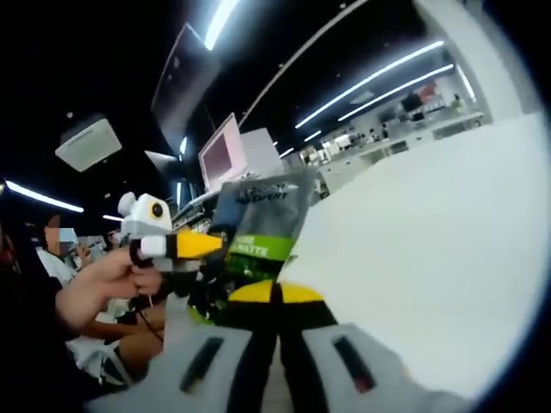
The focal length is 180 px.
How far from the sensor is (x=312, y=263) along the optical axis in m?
0.24

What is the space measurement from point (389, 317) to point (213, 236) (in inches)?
7.07

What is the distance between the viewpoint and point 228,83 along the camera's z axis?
260.0 cm

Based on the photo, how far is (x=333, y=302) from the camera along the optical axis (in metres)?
0.15

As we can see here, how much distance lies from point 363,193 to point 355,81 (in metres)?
4.66

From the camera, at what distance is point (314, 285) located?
0.19 m

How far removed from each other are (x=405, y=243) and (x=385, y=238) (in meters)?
0.04

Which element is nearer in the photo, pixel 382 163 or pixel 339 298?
pixel 339 298

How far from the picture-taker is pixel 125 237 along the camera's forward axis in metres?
0.18

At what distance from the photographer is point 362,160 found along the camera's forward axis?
2.51 m

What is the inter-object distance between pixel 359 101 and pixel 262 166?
3.32m

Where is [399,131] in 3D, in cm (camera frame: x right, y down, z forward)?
(321.3, -188.8, 354.8)

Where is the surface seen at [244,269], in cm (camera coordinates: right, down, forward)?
(-2.6, 5.6, 14.8)

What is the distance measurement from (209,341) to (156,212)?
0.22 meters

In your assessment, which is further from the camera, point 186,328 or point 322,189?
point 322,189

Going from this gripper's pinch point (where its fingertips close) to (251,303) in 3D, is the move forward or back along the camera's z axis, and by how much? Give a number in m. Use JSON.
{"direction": "back", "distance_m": 0.038}

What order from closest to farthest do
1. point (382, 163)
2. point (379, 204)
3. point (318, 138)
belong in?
point (379, 204) → point (382, 163) → point (318, 138)

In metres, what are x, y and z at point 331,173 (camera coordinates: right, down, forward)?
(0.948, -0.528, 2.919)

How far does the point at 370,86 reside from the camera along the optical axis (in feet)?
11.26

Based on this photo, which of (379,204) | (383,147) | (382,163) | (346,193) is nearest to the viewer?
(379,204)

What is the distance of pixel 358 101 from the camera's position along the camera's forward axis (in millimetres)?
3995

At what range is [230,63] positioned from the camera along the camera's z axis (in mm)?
2105

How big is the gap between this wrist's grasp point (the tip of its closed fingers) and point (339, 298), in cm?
6.4

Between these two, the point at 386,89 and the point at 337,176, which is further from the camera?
the point at 386,89

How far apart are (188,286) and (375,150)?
281.9cm

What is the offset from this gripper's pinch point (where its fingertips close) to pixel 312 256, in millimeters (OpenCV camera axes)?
(46, 23, 133)

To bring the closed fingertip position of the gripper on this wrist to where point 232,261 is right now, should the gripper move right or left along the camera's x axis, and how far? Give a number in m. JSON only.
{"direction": "left", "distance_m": 0.050}
